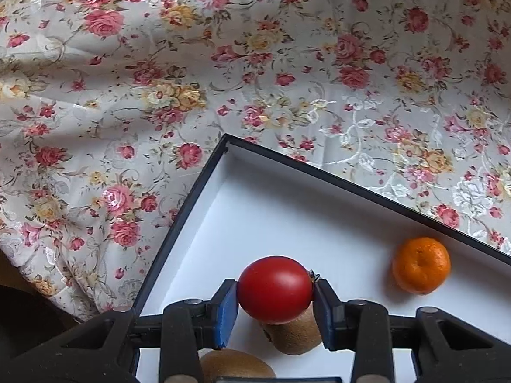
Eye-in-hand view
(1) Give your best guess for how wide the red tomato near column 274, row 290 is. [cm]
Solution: 3.2cm.
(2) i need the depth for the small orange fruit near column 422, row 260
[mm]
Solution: 209mm.
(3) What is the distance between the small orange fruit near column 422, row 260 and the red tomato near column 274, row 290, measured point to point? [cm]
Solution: 12.5cm.
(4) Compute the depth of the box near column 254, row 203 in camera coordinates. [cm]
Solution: 26.0cm.
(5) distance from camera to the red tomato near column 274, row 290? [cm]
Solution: 13.6cm.
